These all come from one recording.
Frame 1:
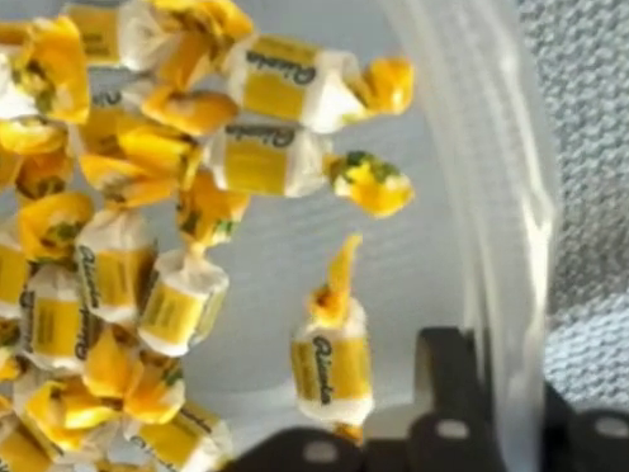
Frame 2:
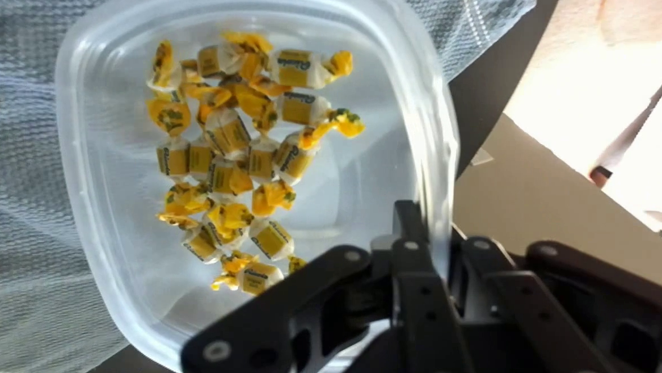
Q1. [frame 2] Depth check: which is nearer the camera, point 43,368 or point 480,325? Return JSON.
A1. {"estimate": "point 480,325"}

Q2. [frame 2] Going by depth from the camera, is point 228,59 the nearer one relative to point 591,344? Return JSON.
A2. {"estimate": false}

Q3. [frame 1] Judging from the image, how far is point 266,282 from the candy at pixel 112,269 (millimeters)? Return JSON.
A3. {"estimate_mm": 72}

